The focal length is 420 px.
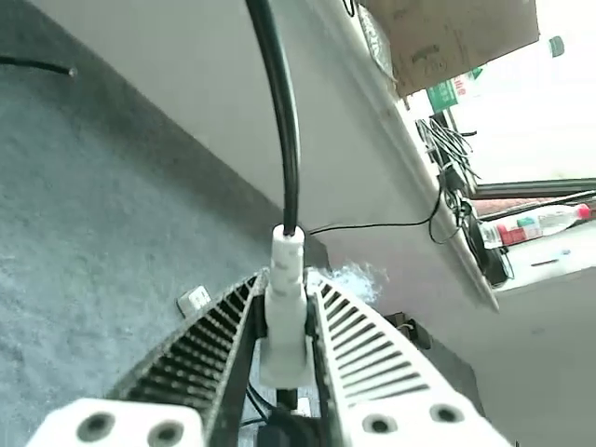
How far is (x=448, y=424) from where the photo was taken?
74 mm

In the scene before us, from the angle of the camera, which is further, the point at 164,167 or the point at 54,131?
the point at 164,167

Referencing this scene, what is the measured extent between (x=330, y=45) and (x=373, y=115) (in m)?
0.130

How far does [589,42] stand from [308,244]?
790 mm

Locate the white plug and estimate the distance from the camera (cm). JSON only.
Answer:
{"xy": [284, 326], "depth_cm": 12.7}

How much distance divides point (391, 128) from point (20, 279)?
0.470 metres

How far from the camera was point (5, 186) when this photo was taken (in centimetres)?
33.5

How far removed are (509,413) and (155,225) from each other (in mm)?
1228

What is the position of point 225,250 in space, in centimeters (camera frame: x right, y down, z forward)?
(-9.4, 3.2, 54.7)

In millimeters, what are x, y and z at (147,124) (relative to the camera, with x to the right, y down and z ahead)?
(-179, -121, 502)

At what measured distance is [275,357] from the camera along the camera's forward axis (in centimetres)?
13.1

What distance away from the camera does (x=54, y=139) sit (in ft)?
1.276

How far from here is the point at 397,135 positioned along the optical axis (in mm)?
599

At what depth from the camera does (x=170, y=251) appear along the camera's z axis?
464 millimetres

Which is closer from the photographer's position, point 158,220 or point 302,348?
point 302,348

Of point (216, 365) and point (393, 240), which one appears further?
point (393, 240)

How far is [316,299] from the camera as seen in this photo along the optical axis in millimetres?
124

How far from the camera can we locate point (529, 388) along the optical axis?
46.91 inches
